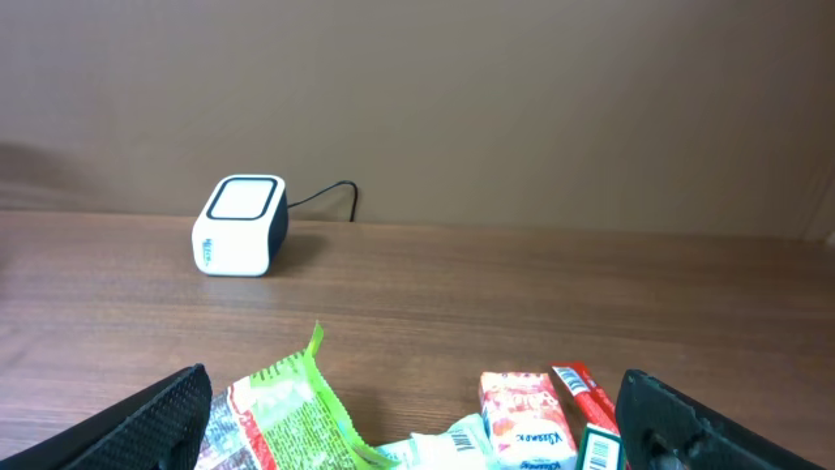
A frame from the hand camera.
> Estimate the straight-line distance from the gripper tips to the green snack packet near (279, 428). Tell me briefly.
About 18.2 centimeters straight-line.
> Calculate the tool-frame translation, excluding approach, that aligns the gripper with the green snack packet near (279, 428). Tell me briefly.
Move 7.7 centimeters to the left and 13.0 centimeters down.
